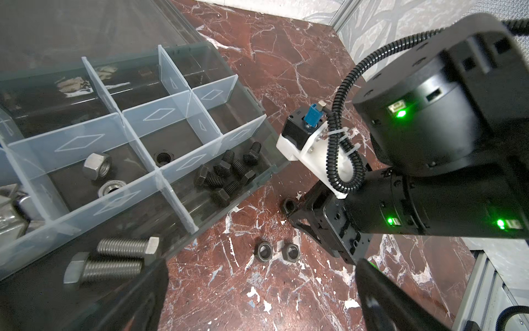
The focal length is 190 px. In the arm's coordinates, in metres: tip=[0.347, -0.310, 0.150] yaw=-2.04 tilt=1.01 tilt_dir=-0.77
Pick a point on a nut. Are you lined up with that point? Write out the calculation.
Nut: at (98, 162)
Where the gripper would land, going straight down: (208, 270)
Offset right in the image ≈ -0.119 m
Offset up in the image ≈ 0.085 m
Image right, in the arm's axes = (cos(yaw), sin(yaw)) = (cos(-2.04), sin(-2.04)) = (-0.452, -0.892)
Image up, in the arm's axes = (-sin(yaw), cos(yaw)) = (0.892, -0.452)
Move = offset right × image right + offset up × image up = -0.119 × (-0.452, -0.892) + 0.085 × (0.892, -0.452) = (0.130, 0.068) m
Goal = tip + move = (0.347, -0.310) + (0.130, 0.068) = (0.477, -0.242) m
Distance to move = √(0.130² + 0.068²) = 0.147 m
Lined up (within 0.02 m)? 0.147 ≥ 0.02, so no
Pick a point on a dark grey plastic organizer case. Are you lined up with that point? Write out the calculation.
Dark grey plastic organizer case: at (168, 99)
Where the gripper would land, going straight down: (208, 270)
Offset right in the image ≈ -0.073 m
Offset up in the image ≈ 0.150 m
Image right, in the arm's axes = (cos(yaw), sin(yaw)) = (cos(-2.04), sin(-2.04)) = (-0.452, -0.892)
Image up, in the arm's axes = (-sin(yaw), cos(yaw)) = (0.892, -0.452)
Move = offset right × image right + offset up × image up = -0.073 × (-0.452, -0.892) + 0.150 × (0.892, -0.452) = (0.167, -0.003) m
Goal = tip + move = (0.347, -0.310) + (0.167, -0.003) = (0.514, -0.313) m
Distance to move = √(0.167² + (-0.003)²) = 0.167 m
Lined up (within 0.02 m)? 0.167 ≥ 0.02, so no
